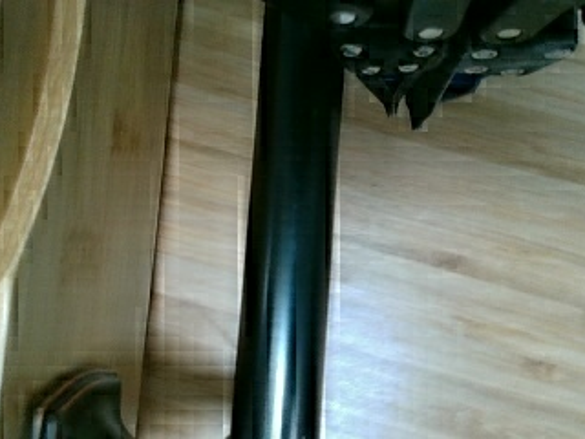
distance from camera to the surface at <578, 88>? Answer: Approximately 20.7 centimetres.
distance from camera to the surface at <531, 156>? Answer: Approximately 20.6 centimetres.
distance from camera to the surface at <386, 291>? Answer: Approximately 20.3 centimetres.
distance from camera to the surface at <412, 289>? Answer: Approximately 20.3 centimetres.
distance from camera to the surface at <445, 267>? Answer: Approximately 20.3 centimetres.
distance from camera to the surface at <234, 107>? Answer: Approximately 21.4 centimetres.
